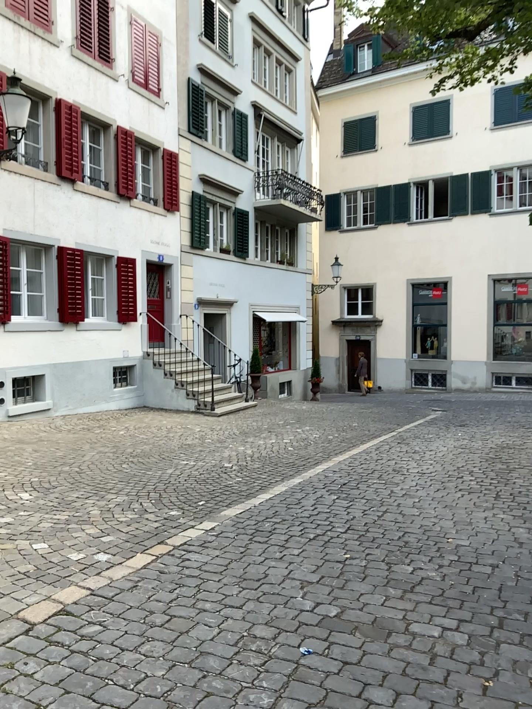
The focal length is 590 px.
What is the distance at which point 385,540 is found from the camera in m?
4.15

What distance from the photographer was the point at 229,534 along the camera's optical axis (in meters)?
4.26

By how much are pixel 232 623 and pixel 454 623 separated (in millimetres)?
1100

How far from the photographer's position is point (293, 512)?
4805mm

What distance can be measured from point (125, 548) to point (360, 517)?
1833mm

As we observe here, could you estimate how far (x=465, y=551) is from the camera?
12.9 ft

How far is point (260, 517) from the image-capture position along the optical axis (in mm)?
4656

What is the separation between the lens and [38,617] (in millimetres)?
2951

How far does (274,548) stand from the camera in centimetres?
398

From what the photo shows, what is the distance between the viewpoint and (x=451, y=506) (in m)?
4.93

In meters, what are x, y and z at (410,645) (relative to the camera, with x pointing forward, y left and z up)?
(2.72, -0.66, -1.35)

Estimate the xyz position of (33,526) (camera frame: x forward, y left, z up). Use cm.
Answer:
(428, 170, -126)

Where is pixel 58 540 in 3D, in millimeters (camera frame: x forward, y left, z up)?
(4027, 1426, -1281)

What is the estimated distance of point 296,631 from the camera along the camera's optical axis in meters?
2.84
